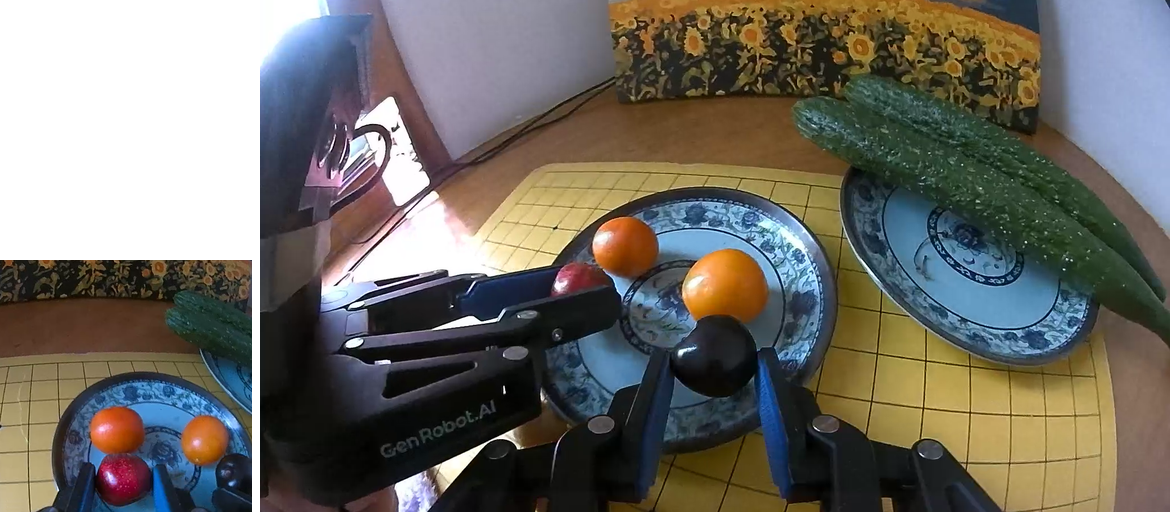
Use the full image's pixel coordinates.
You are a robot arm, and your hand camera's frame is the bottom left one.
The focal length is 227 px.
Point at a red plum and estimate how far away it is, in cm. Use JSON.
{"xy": [123, 479], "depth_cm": 10.7}
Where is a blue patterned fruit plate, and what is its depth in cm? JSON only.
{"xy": [131, 388], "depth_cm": 18.6}
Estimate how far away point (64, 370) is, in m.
0.202
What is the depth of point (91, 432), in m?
0.141
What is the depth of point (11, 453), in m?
0.144
